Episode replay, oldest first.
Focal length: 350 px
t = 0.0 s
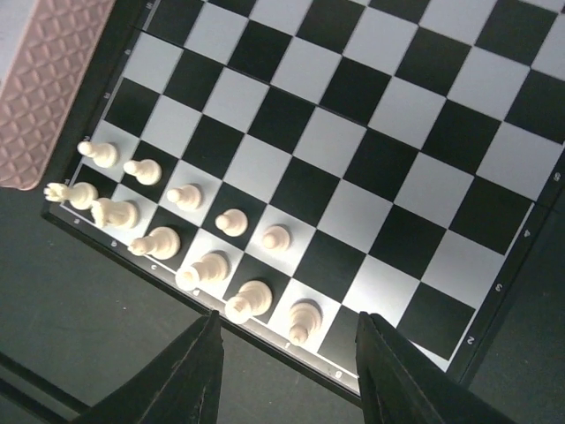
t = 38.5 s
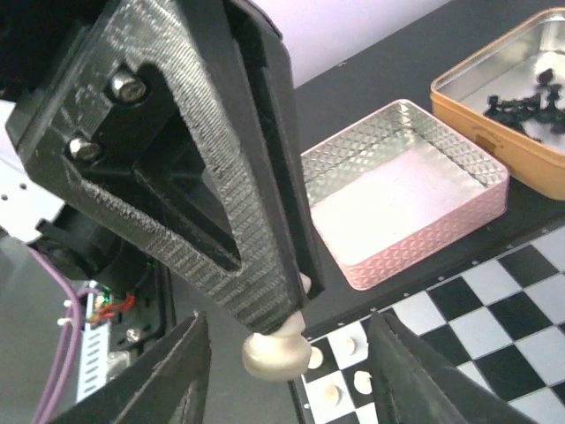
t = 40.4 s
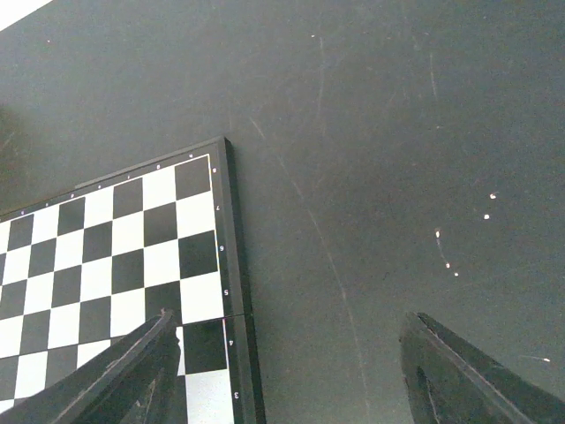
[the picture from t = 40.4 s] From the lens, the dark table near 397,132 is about 9.7 in away.
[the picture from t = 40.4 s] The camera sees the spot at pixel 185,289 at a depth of 9.8 in.
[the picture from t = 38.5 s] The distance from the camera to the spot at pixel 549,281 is 10.4 in.
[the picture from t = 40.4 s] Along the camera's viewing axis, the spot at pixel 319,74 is 11.2 in out.
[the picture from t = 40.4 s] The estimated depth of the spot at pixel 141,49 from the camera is 14.6 in.
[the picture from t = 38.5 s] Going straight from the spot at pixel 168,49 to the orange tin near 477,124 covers 14.5 in.
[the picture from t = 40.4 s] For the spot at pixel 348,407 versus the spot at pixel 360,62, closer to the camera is the spot at pixel 348,407.
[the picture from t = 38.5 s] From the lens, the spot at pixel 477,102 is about 16.7 in away.
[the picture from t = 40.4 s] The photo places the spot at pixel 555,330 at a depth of 7.3 in.
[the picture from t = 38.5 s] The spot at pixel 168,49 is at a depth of 2.7 in.
